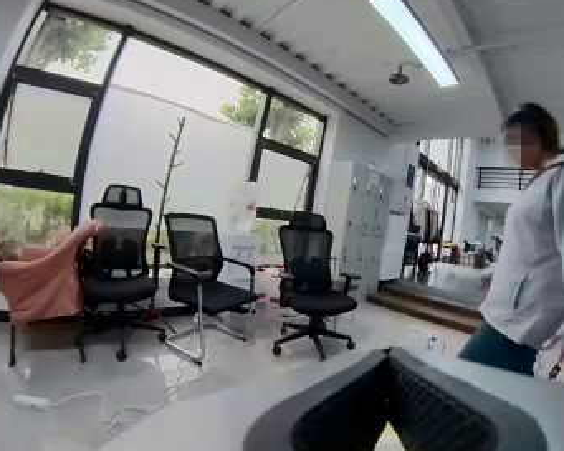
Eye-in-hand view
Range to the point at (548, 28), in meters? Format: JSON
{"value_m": 0.921}
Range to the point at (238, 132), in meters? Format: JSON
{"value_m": 3.050}
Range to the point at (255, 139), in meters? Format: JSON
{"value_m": 3.105}
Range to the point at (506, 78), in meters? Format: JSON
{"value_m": 1.723}
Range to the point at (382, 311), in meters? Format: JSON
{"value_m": 2.953}
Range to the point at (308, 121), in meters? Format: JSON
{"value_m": 3.547}
